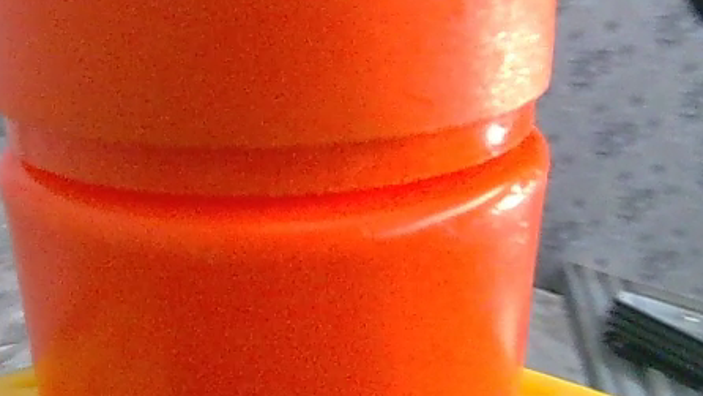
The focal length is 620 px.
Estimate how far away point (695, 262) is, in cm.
69.5
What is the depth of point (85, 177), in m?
0.047
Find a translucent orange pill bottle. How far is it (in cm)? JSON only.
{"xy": [267, 84], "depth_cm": 4.0}
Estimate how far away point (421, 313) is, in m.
0.048
